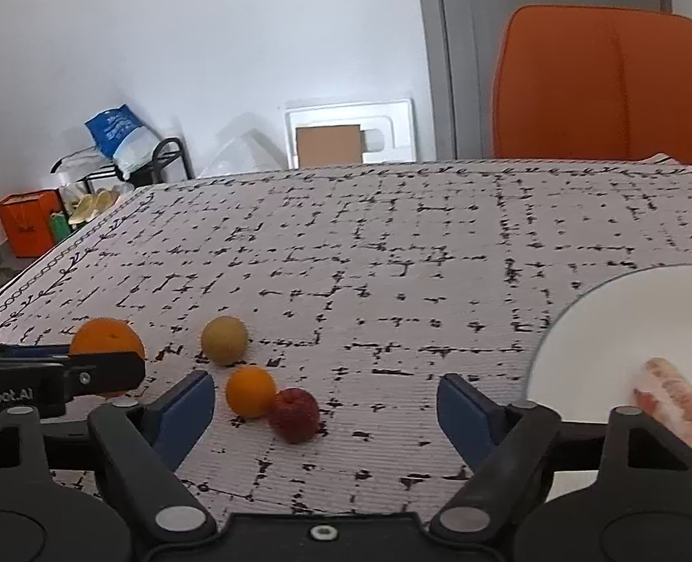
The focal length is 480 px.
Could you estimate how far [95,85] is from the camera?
179.9 cm

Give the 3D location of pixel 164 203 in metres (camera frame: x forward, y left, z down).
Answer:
(0.501, 0.199, -0.085)

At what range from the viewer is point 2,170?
2132 millimetres

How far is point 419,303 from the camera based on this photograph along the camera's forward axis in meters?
0.282

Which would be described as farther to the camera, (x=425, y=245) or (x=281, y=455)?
(x=425, y=245)

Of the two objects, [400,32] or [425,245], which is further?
[400,32]

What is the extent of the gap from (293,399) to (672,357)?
7.24 inches

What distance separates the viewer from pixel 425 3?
1.389 m

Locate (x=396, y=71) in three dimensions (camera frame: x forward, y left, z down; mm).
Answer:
(1557, -180, -720)

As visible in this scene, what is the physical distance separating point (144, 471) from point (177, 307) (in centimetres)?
25.6

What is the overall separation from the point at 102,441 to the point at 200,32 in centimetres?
188.5

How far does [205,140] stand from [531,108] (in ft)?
5.034

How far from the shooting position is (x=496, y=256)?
1.019 feet

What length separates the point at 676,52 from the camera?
56.7cm

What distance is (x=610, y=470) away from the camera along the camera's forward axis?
0.065 metres

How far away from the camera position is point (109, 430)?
0.078m

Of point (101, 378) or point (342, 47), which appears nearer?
point (101, 378)

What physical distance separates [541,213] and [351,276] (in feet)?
0.526

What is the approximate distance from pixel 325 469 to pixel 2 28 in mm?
2581

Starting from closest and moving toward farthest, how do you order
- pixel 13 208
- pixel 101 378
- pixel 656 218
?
pixel 101 378, pixel 656 218, pixel 13 208

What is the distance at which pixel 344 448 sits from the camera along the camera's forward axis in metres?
0.206

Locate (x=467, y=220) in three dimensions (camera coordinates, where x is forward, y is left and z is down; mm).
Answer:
(361, -94, -46)

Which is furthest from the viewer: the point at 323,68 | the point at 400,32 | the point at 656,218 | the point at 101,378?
the point at 323,68
